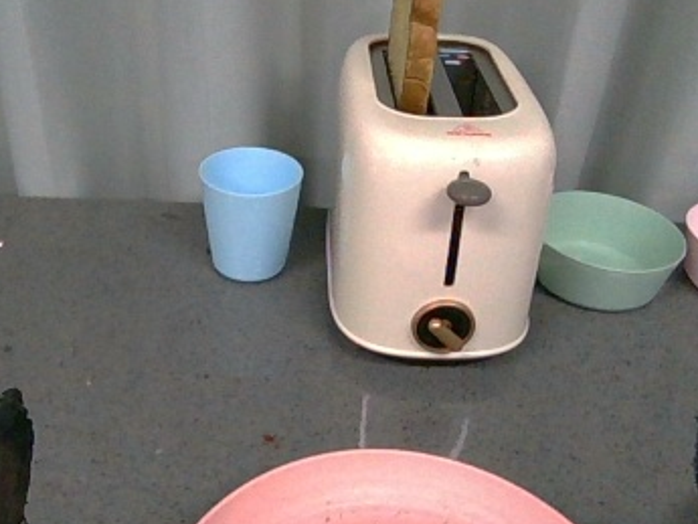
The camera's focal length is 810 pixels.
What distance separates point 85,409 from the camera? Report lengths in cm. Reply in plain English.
Relative to the camera, point 85,409 sits at a depth of 49 cm.
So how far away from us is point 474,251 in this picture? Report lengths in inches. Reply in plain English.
The z-distance from the camera to point 474,251 is 20 in.
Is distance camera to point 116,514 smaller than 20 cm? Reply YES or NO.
NO.
